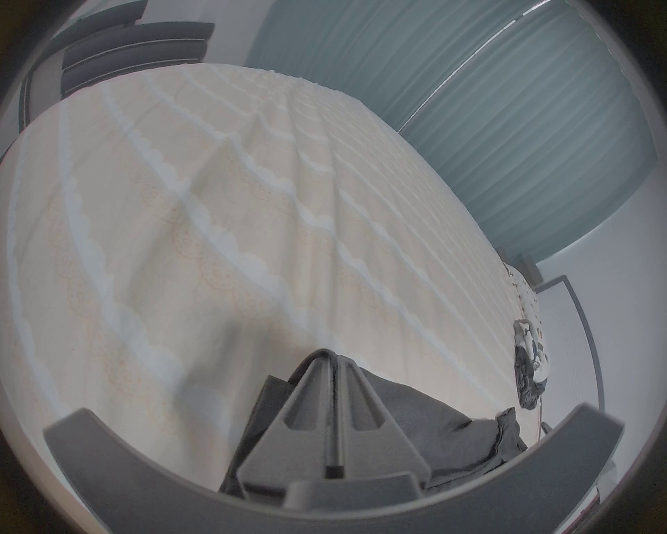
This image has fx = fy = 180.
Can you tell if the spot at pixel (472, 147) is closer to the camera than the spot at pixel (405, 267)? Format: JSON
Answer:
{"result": false}
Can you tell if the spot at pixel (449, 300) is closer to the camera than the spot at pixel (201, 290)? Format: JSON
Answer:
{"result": false}
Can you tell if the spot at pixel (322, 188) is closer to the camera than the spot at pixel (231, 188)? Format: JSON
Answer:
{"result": false}
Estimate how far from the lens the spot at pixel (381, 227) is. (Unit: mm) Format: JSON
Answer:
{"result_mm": 219}
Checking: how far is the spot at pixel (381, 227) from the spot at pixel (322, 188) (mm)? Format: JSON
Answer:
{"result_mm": 87}
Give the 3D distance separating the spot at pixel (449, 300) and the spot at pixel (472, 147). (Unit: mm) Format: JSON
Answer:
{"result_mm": 1375}
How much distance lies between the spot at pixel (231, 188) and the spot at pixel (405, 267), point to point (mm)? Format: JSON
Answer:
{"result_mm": 200}
